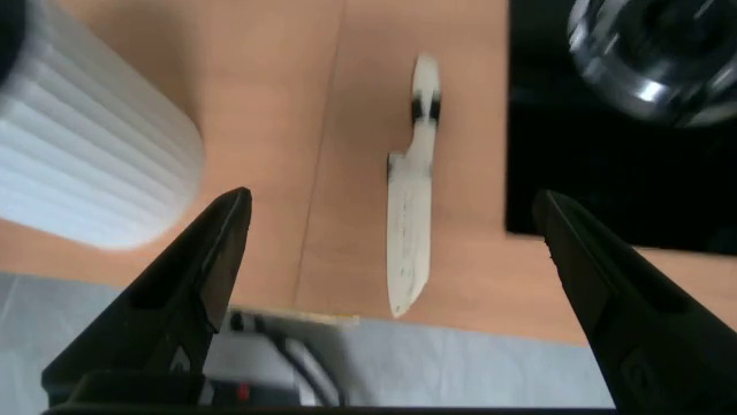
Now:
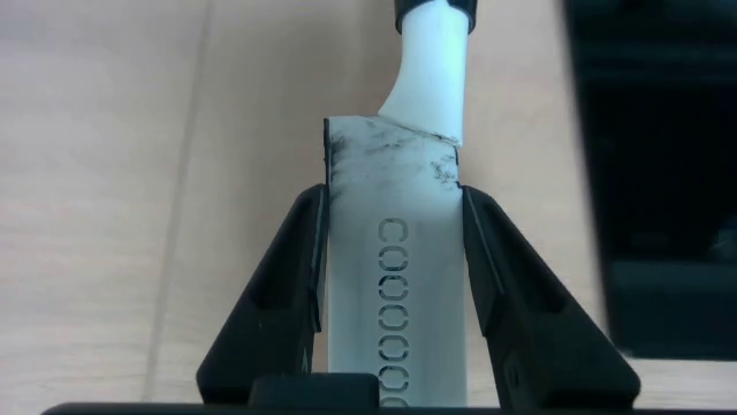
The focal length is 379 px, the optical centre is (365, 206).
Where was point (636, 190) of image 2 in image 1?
[537, 161]
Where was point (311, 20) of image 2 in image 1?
[379, 63]
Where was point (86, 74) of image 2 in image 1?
[267, 86]
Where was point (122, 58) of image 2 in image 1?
[284, 79]
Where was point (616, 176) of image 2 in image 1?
[529, 153]
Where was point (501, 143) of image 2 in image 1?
[471, 133]
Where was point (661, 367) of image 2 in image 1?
[534, 242]
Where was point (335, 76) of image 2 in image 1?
[390, 94]
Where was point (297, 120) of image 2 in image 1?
[370, 115]
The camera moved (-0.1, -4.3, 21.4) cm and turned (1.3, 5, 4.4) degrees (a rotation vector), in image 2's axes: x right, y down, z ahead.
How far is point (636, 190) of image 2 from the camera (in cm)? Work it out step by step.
Match in image 1: (537, 161)
Lens distortion: small
Without the rotation = (537, 161) rotated by (-1.3, -5, -4.4) degrees = (495, 160)
Disparity in x = 495 - 636 = -141 px
Pixels from centre = 495 - 365 = 130 px
Depth = (focal length * move right - pixels from centre * move ahead) / disparity = (379 * (-0.1) - 130 * 21.4) / (-141) = (-37.9 - 2782) / (-141) = -2819.9 / (-141) = 20.0 cm
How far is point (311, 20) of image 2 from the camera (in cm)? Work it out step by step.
Match in image 1: (379, 63)
Lens distortion: small
Without the rotation = (379, 63) rotated by (-1.3, -5, -4.4) degrees = (335, 73)
Disparity in y = 73 - 20 = 53 px
Pixels from centre = 73 - 206 = -133 px
Depth = (focal length * move down - pixels from centre * move ahead) / disparity = (379 * (-4.3) - (-133) * 21.4) / 53 = (-1629.7 - (-2846.2)) / 53 = 1216.5 / 53 = 23.0 cm
